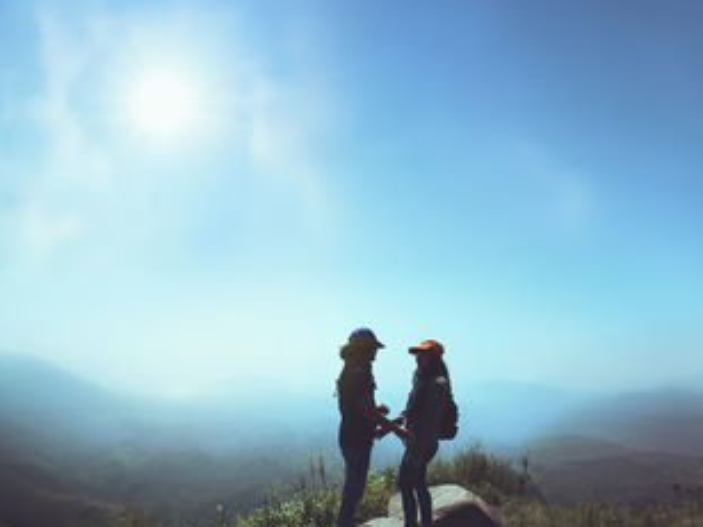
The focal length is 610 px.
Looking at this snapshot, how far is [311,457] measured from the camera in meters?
10.3

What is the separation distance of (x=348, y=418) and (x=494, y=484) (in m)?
6.67

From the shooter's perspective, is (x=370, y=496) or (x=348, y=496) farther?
(x=370, y=496)

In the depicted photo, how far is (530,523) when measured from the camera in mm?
9251

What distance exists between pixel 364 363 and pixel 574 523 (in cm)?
468

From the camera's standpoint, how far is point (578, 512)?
934 cm

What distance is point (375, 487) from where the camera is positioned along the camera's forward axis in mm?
10381

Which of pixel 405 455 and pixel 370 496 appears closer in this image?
pixel 405 455

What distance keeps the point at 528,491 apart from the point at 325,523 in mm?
5062

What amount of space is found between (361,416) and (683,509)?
6.29 metres

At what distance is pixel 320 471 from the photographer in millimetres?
9978

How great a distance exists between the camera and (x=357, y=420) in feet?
22.5

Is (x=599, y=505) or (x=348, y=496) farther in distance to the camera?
(x=599, y=505)

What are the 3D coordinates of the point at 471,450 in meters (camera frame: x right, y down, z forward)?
(2.58, 4.15, 12.82)

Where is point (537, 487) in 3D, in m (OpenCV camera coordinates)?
(3.86, 4.76, 12.27)

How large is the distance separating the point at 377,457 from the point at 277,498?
14.8ft

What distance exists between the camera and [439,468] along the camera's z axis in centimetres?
1217

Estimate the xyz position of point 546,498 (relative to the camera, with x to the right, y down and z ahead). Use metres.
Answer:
(3.93, 4.85, 11.91)

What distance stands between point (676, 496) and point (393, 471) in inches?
201

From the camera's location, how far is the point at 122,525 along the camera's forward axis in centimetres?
920

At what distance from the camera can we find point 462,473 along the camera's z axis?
12.1m
